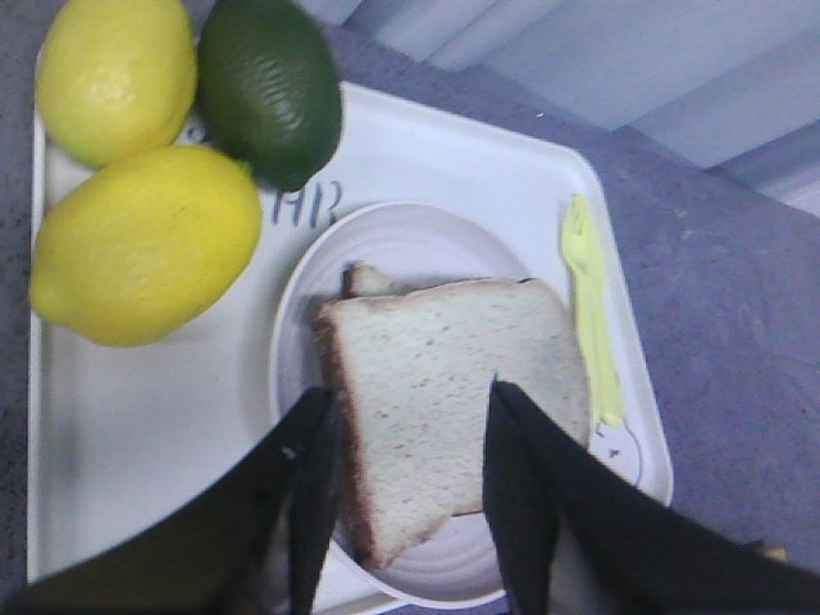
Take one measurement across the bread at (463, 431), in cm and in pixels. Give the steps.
True size ≈ 10.0 cm
Edge pixels: (440, 286), (476, 510)
Size in the image = √((476 - 440)² + (510 - 286)²) = 227 px
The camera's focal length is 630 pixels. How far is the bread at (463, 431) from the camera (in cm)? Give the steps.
Distance = focal length · true size / size in the image = 630 · 10.0 / 227 = 27.8 cm
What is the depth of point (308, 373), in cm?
28.9
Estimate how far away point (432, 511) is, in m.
0.266
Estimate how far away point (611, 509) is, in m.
0.074
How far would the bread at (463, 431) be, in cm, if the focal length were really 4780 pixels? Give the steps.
Distance = focal length · true size / size in the image = 4780 · 10.0 / 227 = 210.6 cm
